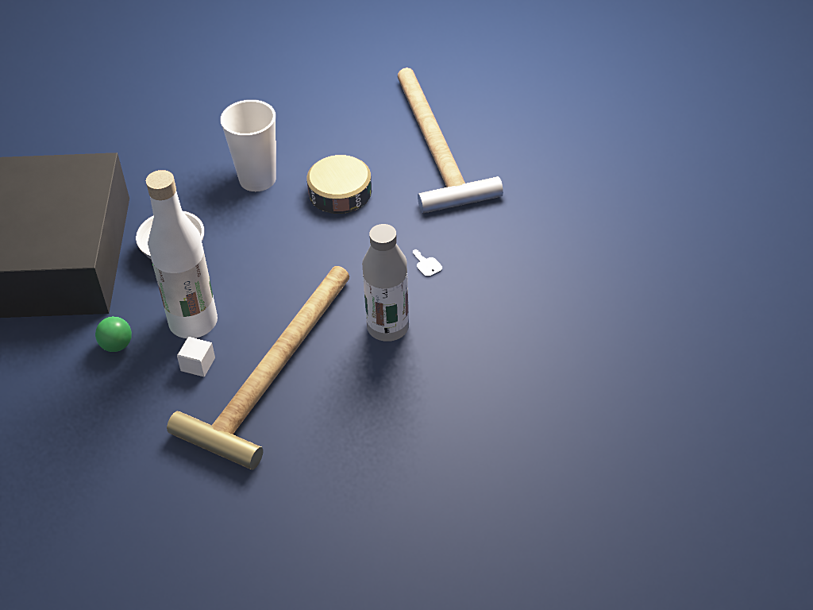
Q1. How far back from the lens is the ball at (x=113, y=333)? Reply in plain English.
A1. The ball at (x=113, y=333) sits 1.43 m from the camera.

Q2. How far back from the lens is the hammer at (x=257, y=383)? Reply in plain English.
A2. The hammer at (x=257, y=383) sits 1.39 m from the camera.

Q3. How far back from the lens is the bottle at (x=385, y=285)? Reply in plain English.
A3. The bottle at (x=385, y=285) sits 1.39 m from the camera.

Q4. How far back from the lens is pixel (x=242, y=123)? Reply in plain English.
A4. Pixel (x=242, y=123) sits 1.62 m from the camera.

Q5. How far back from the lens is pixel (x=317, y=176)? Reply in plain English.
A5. Pixel (x=317, y=176) sits 1.61 m from the camera.

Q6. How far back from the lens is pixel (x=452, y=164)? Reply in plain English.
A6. Pixel (x=452, y=164) sits 1.63 m from the camera.

